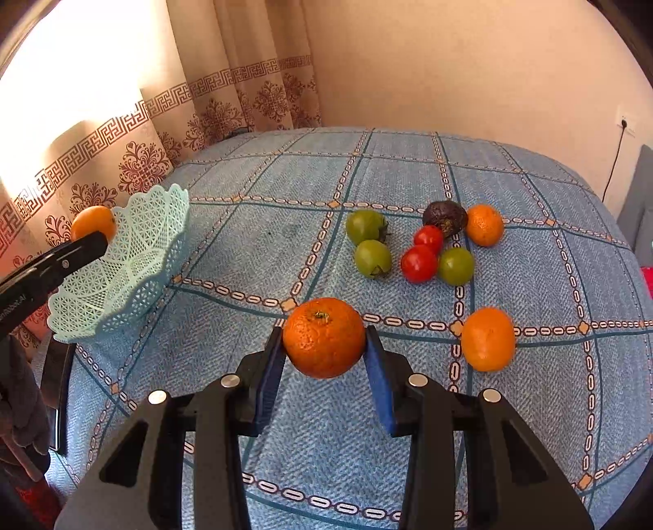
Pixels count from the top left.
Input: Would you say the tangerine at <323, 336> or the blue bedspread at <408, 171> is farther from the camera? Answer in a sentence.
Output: In terms of distance to the camera, between the tangerine at <323, 336> and the blue bedspread at <408, 171> the larger belongs to the blue bedspread.
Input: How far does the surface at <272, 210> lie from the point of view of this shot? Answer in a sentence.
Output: The surface at <272, 210> is at a depth of 0.270 m.
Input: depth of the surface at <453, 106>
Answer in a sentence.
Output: The depth at the surface at <453, 106> is 0.747 m.
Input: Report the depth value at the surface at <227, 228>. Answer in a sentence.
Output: From where the picture was taken, the surface at <227, 228> is about 0.260 m away.
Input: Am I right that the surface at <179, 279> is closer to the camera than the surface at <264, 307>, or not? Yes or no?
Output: No.
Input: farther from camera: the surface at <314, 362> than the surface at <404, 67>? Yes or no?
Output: No.
